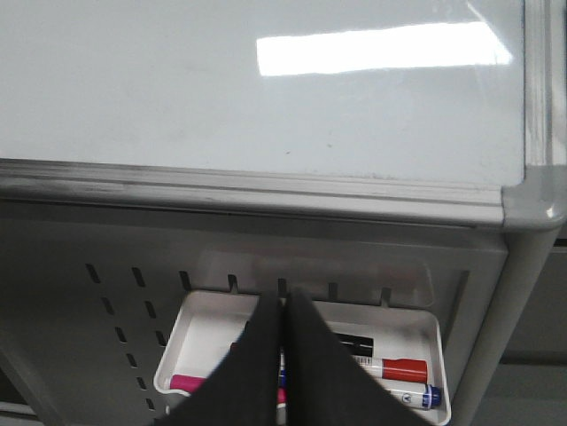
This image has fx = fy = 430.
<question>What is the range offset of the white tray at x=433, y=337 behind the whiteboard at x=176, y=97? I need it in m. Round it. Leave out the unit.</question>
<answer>0.08</answer>
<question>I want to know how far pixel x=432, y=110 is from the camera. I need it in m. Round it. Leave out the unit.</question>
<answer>0.23</answer>
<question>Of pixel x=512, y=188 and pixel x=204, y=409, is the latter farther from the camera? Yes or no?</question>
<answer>No.</answer>
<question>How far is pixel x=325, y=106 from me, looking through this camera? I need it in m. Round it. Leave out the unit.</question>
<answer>0.23</answer>
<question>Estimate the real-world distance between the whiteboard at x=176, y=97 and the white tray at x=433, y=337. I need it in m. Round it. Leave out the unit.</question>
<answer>0.25</answer>
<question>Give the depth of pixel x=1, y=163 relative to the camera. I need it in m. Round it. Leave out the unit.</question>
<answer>0.25</answer>
